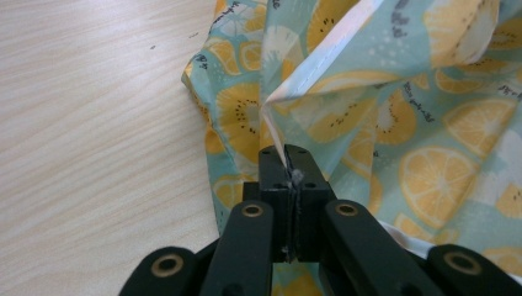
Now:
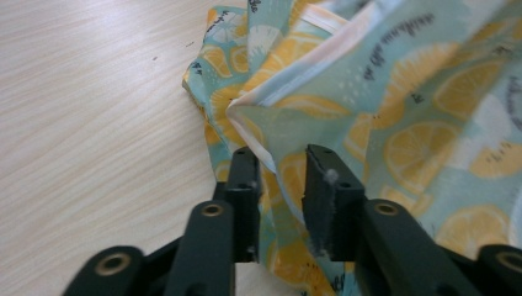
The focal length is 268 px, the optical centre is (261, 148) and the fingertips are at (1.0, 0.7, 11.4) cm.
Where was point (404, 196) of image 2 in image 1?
[420, 228]
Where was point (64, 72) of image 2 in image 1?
[47, 53]
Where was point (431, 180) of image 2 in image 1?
[451, 214]
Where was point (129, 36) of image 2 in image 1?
[126, 20]
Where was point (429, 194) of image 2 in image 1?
[453, 229]
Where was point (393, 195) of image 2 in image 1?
[408, 225]
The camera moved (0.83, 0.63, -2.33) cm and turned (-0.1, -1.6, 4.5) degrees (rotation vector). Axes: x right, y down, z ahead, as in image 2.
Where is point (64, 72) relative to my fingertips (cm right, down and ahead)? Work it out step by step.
In image 1: (47, 53)
Lens distortion: small
With the camera's turn undone = (47, 53) rotated by (0.1, 1.6, -4.5) degrees = (52, 71)
Shift in x = 52 − 64 = -12 px
Pixels from centre = 52 − 261 = -209 px
Depth = (focal length × move right − pixels from centre × move ahead) / shift = (268 × 0.83 − (-209) × (-2.33)) / (-12) = (222.44 − 486.97) / (-12) = -264.53 / (-12) = 22.0 cm
Right of the camera ≈ -16.3 cm
Down from the camera ≈ -6.3 cm
Offset = (right, down, depth) − fingertips = (-16.3, -6.3, 22.0) − (1.0, 0.7, 11.4) = (-17.3, -7.0, 10.6) cm
Between the fingers? no
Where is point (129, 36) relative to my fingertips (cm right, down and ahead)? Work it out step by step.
In image 1: (126, 20)
Lens distortion: small
With the camera's turn undone = (126, 20) rotated by (0.1, 1.6, -4.5) degrees = (126, 32)
Shift in y = 32 − 36 = -4 px, too small to triangulate
Depth by eye ≈ 25.1 cm
Right of the camera = (x − centre x) × depth / focal length = (129 − 261) × 25.1 / 268 = -12.4 cm
Down from the camera = (y − centre y) × depth / focal length = (36 − 148) × 25.1 / 268 = -10.5 cm
Offset = (right, down, depth) − fingertips = (-12.4, -10.5, 25.1) − (1.0, 0.7, 11.4) = (-13.4, -11.2, 13.7) cm
Between the fingers? no
